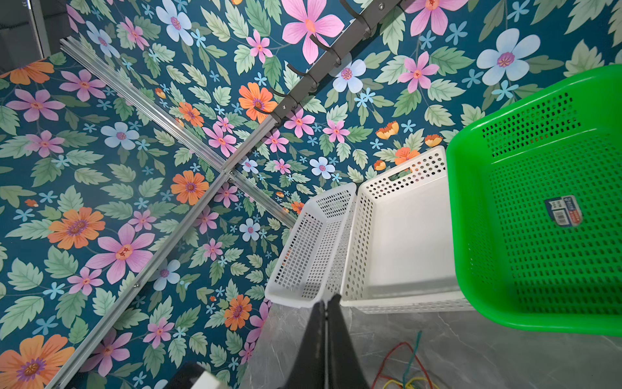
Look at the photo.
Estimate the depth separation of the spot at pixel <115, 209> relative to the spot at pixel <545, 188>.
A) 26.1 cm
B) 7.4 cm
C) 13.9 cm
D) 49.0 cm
A

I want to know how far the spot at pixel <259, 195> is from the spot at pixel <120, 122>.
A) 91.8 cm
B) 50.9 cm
B

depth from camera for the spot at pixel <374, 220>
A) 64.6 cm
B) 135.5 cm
A

